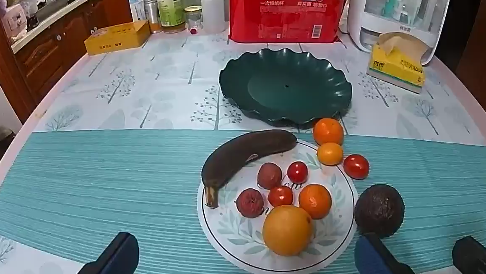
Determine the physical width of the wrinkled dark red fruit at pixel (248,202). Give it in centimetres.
~3.0 centimetres
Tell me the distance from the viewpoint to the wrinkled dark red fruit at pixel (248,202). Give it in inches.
~11.1 inches
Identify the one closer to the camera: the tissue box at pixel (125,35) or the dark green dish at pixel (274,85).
the dark green dish
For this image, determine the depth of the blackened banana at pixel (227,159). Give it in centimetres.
~32.1 centimetres
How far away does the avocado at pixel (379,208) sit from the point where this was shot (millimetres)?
~246 millimetres
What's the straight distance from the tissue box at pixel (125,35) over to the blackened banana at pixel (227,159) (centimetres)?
~52.8 centimetres
